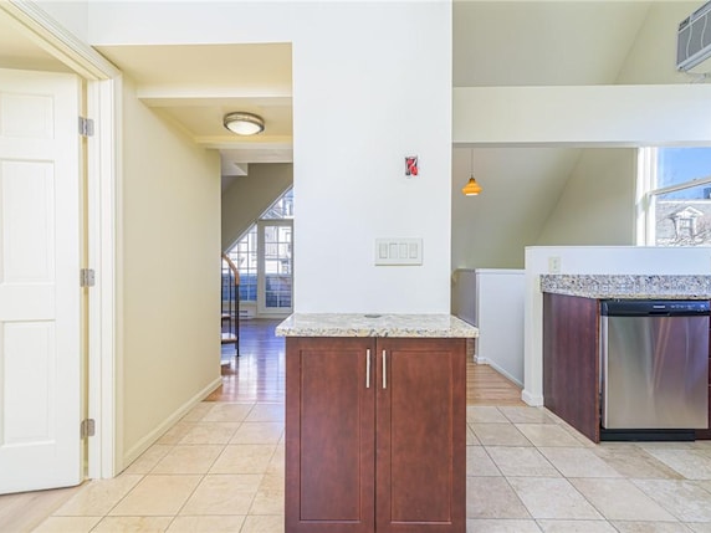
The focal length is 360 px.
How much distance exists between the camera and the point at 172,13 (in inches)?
67.7

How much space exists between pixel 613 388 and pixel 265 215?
6.69m

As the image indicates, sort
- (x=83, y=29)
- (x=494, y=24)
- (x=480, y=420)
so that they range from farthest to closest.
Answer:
1. (x=494, y=24)
2. (x=480, y=420)
3. (x=83, y=29)

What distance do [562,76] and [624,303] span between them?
344 centimetres

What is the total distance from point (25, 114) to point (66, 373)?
4.32ft

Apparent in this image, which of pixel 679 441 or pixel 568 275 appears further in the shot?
pixel 568 275

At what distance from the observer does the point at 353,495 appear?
135cm

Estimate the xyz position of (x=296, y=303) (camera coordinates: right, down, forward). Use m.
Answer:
(-0.29, 0.18, 1.75)

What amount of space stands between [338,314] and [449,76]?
126 cm

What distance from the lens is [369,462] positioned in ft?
4.44

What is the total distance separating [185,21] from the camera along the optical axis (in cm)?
172

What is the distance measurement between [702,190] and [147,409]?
541cm

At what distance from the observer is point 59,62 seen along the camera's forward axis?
1.82 metres

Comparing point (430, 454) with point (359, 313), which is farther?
point (359, 313)

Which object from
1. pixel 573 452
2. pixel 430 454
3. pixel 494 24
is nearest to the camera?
pixel 430 454

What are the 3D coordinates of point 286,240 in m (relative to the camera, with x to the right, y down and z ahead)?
(-1.50, -0.57, 7.74)

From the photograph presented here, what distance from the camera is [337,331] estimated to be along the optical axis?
4.39 feet

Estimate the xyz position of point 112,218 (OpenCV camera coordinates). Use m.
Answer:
(-1.30, -0.26, 1.88)

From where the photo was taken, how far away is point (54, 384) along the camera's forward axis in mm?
1782

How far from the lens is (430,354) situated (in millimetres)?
1359

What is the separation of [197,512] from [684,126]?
13.2 feet

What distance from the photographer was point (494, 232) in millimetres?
6404

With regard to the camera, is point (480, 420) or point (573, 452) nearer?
point (573, 452)
